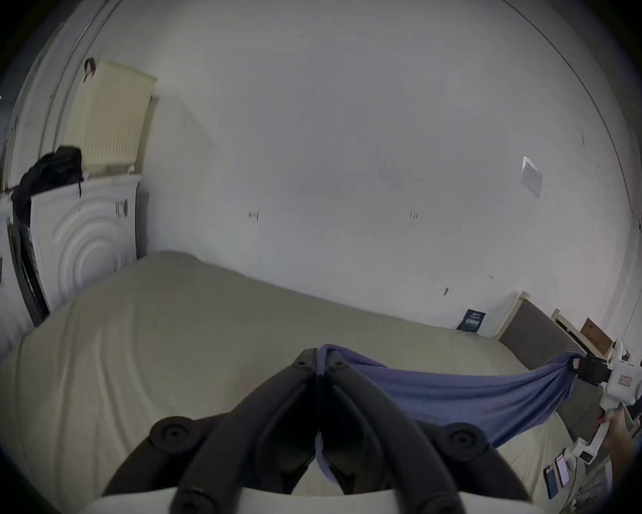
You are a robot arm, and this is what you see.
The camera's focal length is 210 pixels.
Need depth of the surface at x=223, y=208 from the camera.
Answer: Roughly 32.0 inches.
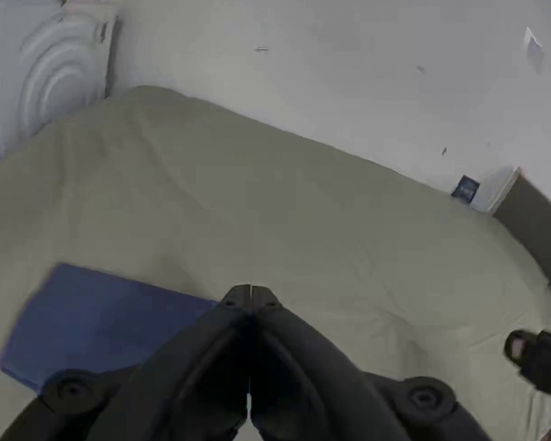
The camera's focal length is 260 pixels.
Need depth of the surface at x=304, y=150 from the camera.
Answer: Roughly 33.8 inches.
